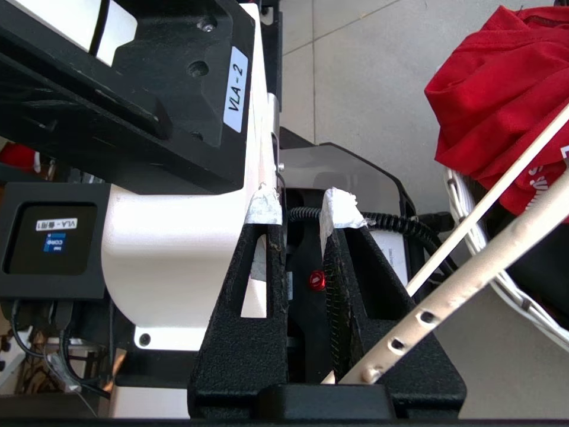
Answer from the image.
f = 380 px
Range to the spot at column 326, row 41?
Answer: Somewhere near 1037 millimetres.
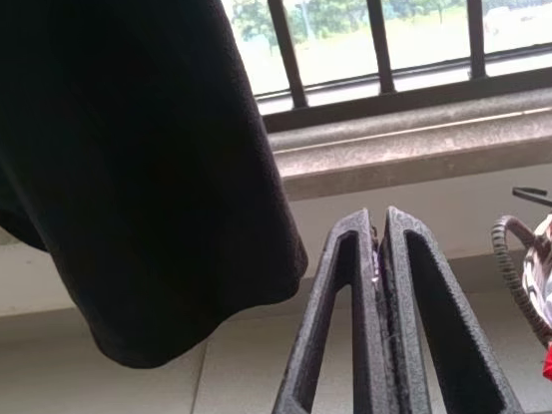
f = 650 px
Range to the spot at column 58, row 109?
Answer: Somewhere near 323 millimetres.
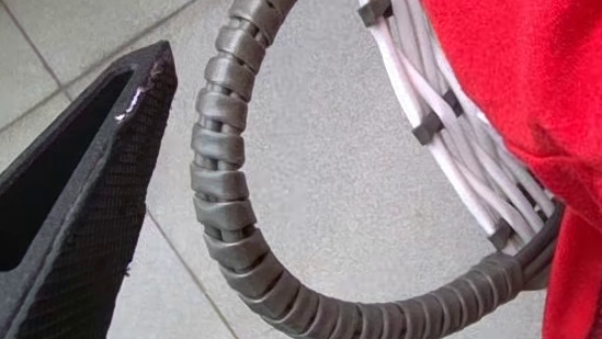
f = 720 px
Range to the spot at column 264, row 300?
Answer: Somewhere near 166 millimetres.
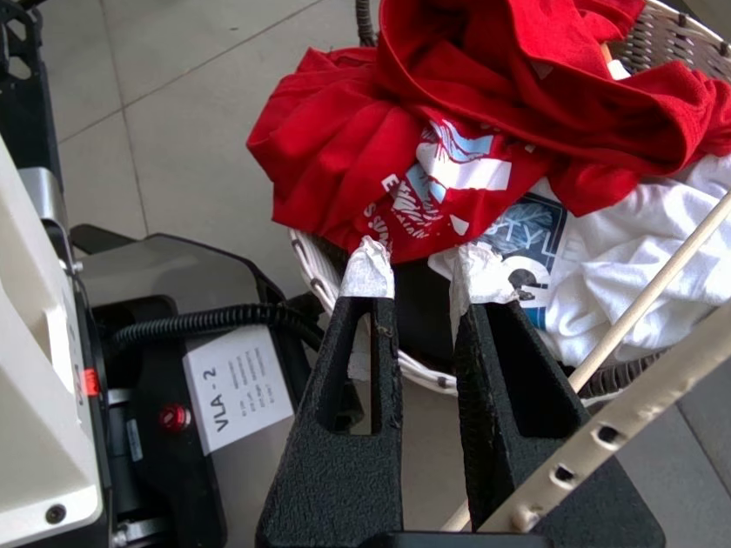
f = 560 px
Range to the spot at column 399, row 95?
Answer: Somewhere near 431 millimetres.
